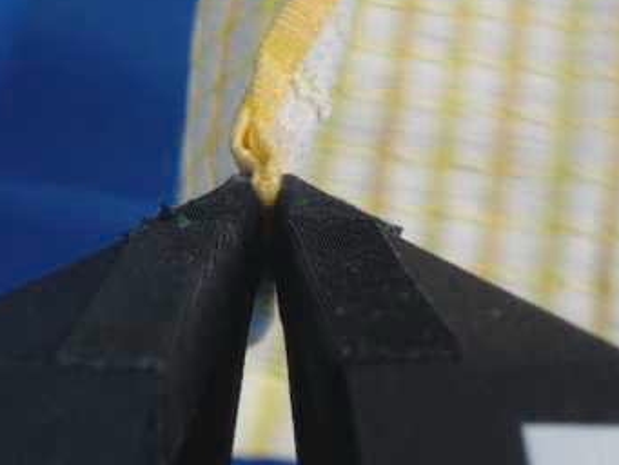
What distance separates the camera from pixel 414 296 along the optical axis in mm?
109

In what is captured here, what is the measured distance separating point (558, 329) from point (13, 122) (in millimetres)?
180

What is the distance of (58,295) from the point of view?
102 millimetres

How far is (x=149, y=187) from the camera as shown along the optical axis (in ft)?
0.831

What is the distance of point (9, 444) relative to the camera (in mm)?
71

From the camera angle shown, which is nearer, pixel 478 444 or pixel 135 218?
pixel 478 444

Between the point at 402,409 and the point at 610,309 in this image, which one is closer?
the point at 402,409

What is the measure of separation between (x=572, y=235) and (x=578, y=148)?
0.021m

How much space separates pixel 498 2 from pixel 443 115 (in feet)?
0.108

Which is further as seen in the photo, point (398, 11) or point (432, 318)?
point (398, 11)

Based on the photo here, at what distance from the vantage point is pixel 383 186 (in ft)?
0.827

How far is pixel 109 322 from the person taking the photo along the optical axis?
0.090 metres

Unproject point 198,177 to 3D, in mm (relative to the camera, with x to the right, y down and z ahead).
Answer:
(-24, -12, 251)

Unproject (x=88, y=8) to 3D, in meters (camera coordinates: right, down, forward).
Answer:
(-0.052, -0.052, 0.266)

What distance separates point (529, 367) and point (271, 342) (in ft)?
0.524

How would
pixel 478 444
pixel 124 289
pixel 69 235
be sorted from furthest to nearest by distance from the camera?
pixel 69 235 > pixel 124 289 > pixel 478 444

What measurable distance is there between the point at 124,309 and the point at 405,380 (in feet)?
0.076

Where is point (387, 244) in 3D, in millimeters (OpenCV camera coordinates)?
(9, 1, 129)

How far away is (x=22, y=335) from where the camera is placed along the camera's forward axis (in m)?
0.090

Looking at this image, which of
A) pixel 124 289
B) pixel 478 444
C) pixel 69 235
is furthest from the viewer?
pixel 69 235

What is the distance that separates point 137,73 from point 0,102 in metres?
0.031

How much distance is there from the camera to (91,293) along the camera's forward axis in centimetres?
10.0

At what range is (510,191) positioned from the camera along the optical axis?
25.5 centimetres
